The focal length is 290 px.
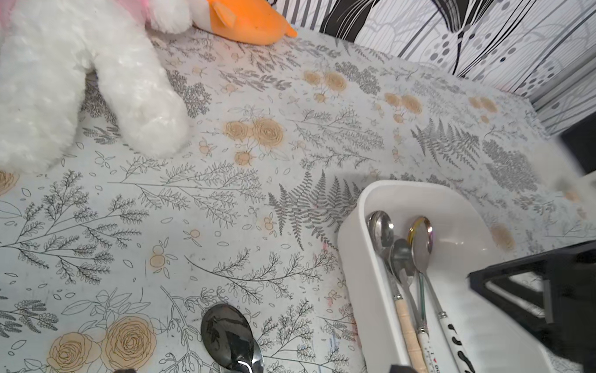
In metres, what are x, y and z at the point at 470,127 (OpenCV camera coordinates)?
(0.298, -0.094, 0.582)

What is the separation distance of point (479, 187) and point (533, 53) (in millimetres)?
345

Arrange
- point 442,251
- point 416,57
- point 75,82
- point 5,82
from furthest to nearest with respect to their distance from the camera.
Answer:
point 416,57 > point 442,251 > point 75,82 > point 5,82

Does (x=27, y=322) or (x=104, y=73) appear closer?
(x=27, y=322)

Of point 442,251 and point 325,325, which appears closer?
point 325,325

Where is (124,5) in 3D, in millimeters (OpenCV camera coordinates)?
(-158, -153, 263)

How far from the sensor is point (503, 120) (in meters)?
0.644

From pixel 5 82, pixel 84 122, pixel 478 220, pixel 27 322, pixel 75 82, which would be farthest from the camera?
pixel 478 220

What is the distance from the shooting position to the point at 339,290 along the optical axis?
31.0 centimetres

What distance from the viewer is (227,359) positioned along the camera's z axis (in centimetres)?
22.4

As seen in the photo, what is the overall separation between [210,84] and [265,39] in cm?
11.6

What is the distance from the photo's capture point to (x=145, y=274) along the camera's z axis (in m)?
0.237

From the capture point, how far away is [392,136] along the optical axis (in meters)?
0.478

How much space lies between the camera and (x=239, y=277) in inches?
10.71

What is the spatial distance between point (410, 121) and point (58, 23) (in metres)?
0.471

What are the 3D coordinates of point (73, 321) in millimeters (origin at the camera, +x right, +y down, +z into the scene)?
(-172, 97, 199)

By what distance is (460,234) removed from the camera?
1.199ft

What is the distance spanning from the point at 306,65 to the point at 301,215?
247mm

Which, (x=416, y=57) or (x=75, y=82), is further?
(x=416, y=57)

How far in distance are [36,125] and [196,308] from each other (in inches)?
7.56

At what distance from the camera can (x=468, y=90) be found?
0.651 m

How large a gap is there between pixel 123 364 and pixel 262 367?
0.363 ft

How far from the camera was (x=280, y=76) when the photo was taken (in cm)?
44.1
